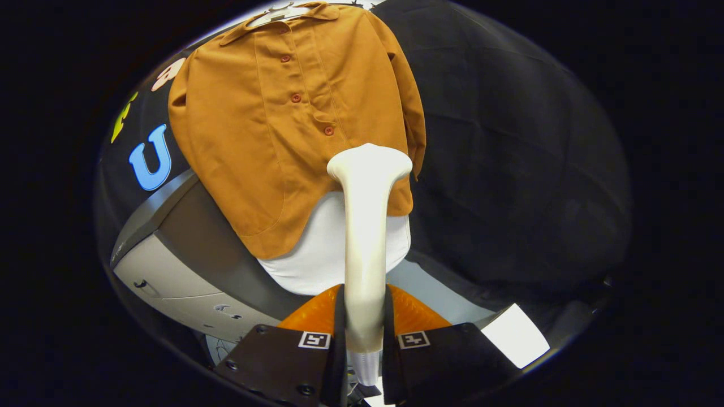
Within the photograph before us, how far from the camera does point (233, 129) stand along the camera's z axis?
0.19 m

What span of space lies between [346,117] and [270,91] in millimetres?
135

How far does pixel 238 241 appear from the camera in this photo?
0.29 m

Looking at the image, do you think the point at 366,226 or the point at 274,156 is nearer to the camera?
the point at 366,226

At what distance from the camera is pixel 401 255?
0.48 meters

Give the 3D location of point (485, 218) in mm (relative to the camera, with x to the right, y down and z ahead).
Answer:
(461, 33, 613)

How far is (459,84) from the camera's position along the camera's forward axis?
0.43 metres

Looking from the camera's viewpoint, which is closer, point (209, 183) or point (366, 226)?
point (366, 226)

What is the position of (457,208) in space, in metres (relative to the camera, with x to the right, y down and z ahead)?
(0.388, -0.013, 0.716)

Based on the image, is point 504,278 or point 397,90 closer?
point 397,90

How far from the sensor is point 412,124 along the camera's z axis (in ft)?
1.13

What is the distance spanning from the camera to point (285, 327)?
74mm

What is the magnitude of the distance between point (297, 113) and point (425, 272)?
3.529 ft

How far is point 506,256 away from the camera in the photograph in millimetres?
567

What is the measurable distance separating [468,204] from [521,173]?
0.28m

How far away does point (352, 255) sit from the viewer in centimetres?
12.8

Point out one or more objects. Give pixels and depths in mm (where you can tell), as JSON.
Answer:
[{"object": "white hanger", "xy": [272, 14]}, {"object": "brown-orange button-front shirt", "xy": [272, 124], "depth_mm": 219}, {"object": "white garment", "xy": [317, 249]}, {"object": "cream-white garment steamer", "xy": [366, 226], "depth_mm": 135}, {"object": "grey cabinet", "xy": [170, 260]}]

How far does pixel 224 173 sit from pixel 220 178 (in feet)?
0.04
